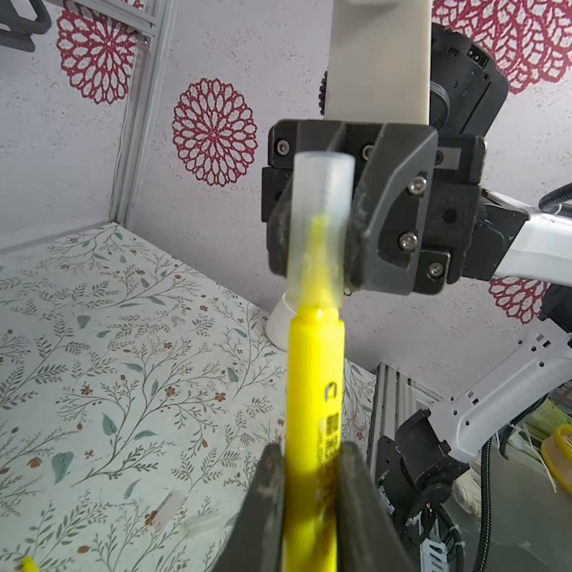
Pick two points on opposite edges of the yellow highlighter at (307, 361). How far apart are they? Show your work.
True size ~ 1.3 cm
Edge pixels: (288, 361), (343, 363)
Size in pixels = sqrt((343 - 288)**2 + (363 - 361)**2) = 55 px
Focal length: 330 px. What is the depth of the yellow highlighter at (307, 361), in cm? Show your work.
Distance from the camera = focal length * true size / size in pixels = 330 * 1.3 / 55 = 7.8 cm
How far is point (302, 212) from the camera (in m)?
0.09
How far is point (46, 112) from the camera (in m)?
0.59
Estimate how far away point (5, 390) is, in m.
0.41
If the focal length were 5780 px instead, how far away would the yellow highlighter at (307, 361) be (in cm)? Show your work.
Distance from the camera = focal length * true size / size in pixels = 5780 * 1.3 / 55 = 136.6 cm
